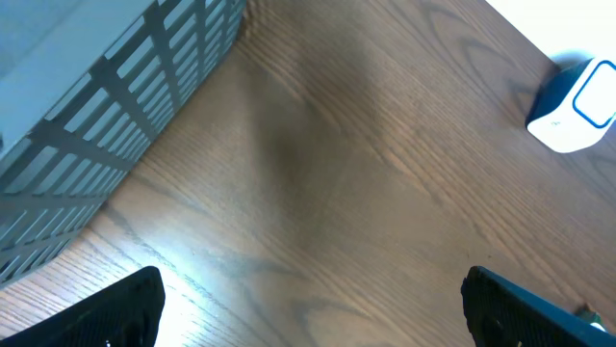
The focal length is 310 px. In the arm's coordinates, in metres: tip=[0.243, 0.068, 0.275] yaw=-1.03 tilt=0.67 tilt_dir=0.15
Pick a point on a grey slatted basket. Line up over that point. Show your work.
Grey slatted basket: at (64, 167)
Spot straight below the gripper: (238, 238)
Offset right in the picture ≈ -0.114 m
Offset up in the picture ≈ 0.050 m
Picture right, in the arm's axes = (cos(yaw), sin(yaw)) = (cos(-1.03), sin(-1.03)) = (0.515, -0.857)
Picture up, in the arm's axes = (-sin(yaw), cos(yaw)) = (0.857, 0.515)
Move = offset right * picture right + offset up * picture up = -0.114 * (0.515, -0.857) + 0.050 * (0.857, 0.515) = (-0.016, 0.123) m
Target = tip + move = (0.243, 0.068) + (-0.016, 0.123) = (0.227, 0.191) m
Distance to move = sqrt((-0.016)^2 + 0.123^2) = 0.124 m
Lined up to begin with (within 0.02 m)? 0.124 >= 0.02, so no
